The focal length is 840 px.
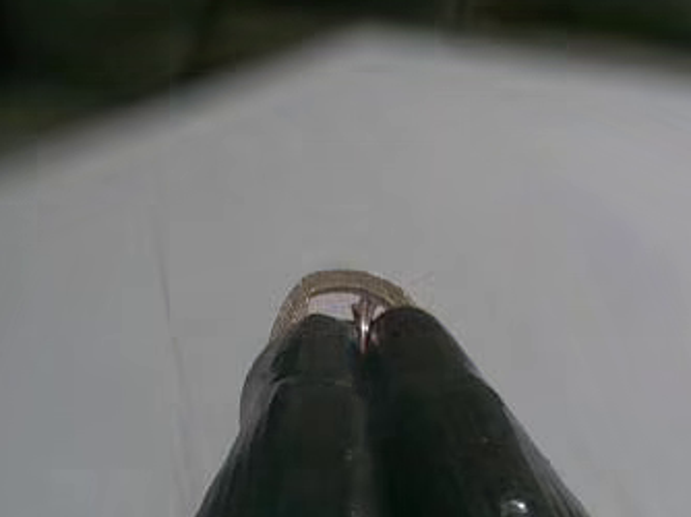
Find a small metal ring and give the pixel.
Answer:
(340, 294)

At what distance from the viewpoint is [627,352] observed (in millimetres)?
304

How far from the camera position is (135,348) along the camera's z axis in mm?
265

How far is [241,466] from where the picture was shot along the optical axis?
0.221ft

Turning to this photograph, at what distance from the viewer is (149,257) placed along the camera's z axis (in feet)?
1.070

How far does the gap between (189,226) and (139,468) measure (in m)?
0.158

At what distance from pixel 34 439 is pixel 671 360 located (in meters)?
0.213

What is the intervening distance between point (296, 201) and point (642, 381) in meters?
0.178

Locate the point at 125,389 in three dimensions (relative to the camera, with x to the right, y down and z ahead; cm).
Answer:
(-6.5, 3.8, 24.4)

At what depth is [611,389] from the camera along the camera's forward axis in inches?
10.97

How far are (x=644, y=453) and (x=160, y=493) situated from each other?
0.456 ft

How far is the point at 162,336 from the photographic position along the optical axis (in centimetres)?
27.4

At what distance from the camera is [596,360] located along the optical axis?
0.295 metres

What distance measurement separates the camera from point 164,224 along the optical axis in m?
0.356

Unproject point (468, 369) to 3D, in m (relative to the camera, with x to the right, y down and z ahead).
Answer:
(0.012, 0.011, 0.083)
